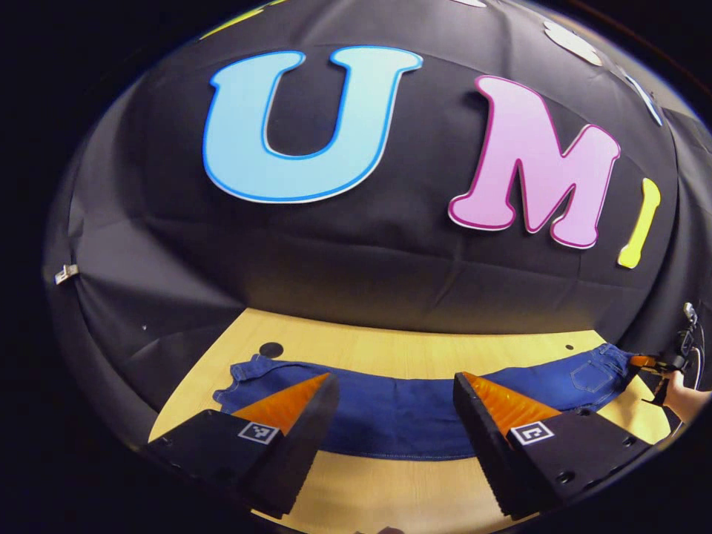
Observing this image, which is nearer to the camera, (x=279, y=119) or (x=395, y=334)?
(x=279, y=119)

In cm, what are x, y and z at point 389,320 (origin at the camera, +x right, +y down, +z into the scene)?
(7.3, 13.5, 51.4)

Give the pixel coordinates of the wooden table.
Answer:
(397, 493)

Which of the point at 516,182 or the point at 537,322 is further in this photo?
the point at 537,322

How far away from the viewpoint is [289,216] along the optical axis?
358 millimetres

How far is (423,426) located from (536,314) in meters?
0.408

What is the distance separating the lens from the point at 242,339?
0.501 m

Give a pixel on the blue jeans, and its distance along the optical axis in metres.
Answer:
(411, 415), 0.321 metres

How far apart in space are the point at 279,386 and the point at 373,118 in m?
0.497

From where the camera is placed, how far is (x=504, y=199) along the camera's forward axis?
30.0 centimetres

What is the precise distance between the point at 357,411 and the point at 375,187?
0.401 metres

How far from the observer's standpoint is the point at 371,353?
492 mm

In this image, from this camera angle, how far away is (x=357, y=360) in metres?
0.471

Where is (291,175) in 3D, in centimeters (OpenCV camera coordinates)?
(-9.7, -14.8, 31.3)

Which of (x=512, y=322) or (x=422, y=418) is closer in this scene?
(x=422, y=418)

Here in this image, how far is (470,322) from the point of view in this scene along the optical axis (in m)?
0.491

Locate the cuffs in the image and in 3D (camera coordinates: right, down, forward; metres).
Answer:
[241,374], at (-0.207, 0.205, 0.338)

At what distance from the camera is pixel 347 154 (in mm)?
294

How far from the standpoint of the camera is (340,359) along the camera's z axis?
1.548ft

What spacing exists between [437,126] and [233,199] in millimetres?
337
